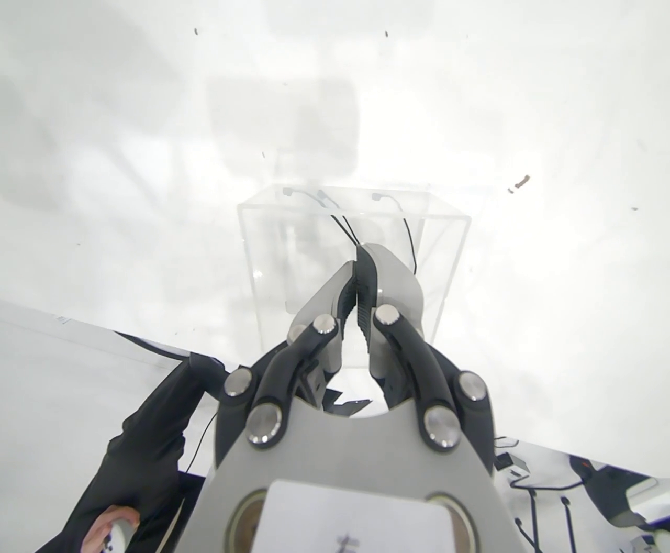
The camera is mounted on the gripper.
Question: Length of the straight line joining the surface at (630, 276) and the surface at (335, 454)? No need to be exact.
Answer: 23 cm

Question: So which is further, the surface at (432, 122) or the surface at (335, 454)?
Answer: the surface at (432, 122)

Question: What distance is the surface at (630, 276) from the camera at? No need to be exact.
Answer: 16 cm

Question: Could you tell me how far apart the surface at (185, 289) and the surface at (110, 289) really are? No need to be exact.
Answer: 5 cm

Question: Which sits closer to the camera, the surface at (185, 289) or the surface at (534, 116), in this frame?
Answer: the surface at (534, 116)

